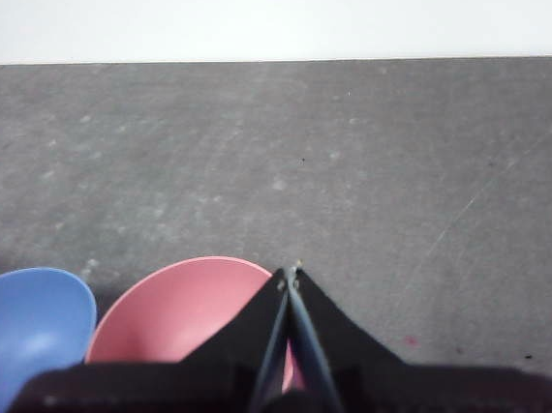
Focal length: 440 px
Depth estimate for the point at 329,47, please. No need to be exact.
75 centimetres.
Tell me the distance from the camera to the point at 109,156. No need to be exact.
61 centimetres.
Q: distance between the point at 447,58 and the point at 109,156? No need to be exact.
55 centimetres.
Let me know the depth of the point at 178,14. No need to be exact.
75 centimetres.
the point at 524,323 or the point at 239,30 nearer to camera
The point at 524,323.
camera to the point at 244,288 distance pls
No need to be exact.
36 centimetres.
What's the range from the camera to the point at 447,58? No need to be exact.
71 centimetres.
